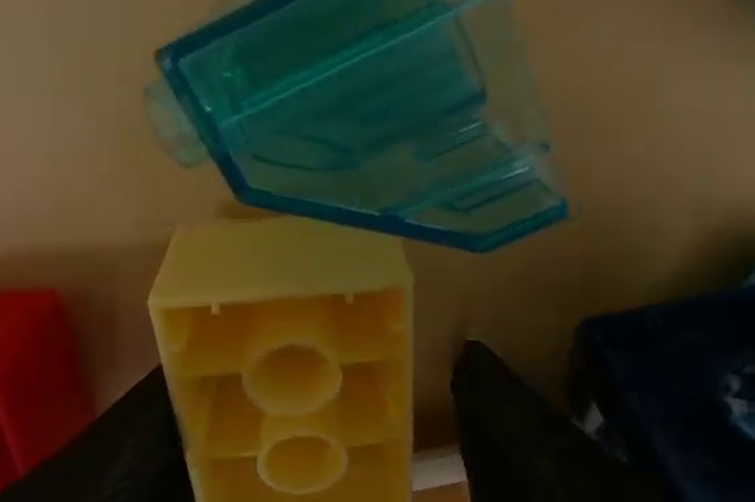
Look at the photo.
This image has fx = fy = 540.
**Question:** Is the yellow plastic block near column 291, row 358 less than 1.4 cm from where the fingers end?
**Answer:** Nope.

